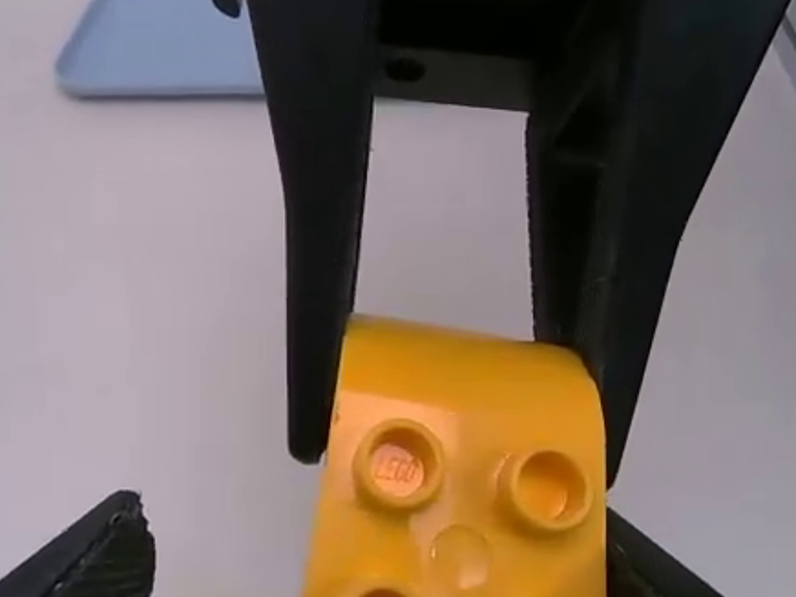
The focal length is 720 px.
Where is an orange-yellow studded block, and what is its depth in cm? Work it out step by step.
Pixel: (453, 592)
Endpoints: (318, 512), (605, 512)
Span in pixels = 605 - 318 = 287 px
Physical span ≈ 3.2 cm
Depth = focal length * physical span / span in pixels = 720 * 3.2 / 287 = 8.0 cm
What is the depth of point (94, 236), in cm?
43.5
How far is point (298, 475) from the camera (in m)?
0.329
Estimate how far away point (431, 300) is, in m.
0.387
